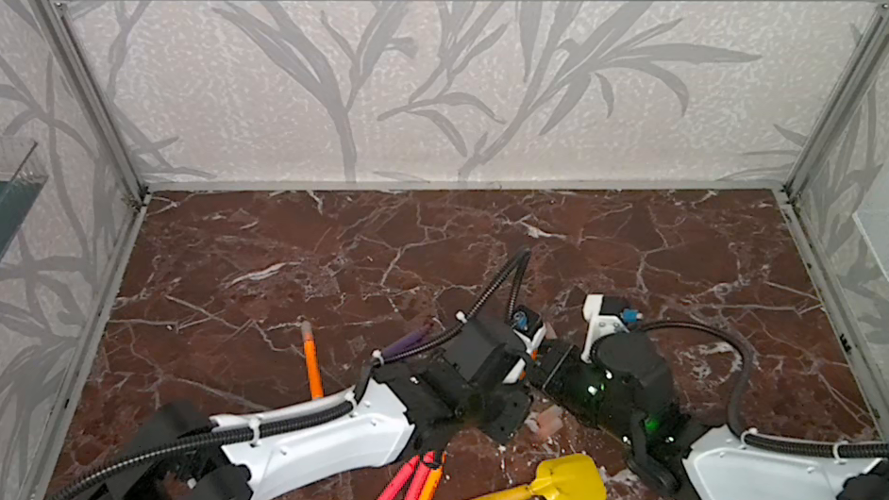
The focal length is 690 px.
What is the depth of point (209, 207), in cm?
122.3
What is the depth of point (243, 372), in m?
1.007
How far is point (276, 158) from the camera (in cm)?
123.8
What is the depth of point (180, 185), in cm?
126.5
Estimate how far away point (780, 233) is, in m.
1.182
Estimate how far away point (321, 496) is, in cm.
89.1
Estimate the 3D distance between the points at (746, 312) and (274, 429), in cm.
82.2
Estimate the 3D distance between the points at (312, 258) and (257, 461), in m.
0.683
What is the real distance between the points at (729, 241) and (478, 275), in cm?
42.9
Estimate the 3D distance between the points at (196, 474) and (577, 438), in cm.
57.7
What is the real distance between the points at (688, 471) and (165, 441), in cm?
46.2
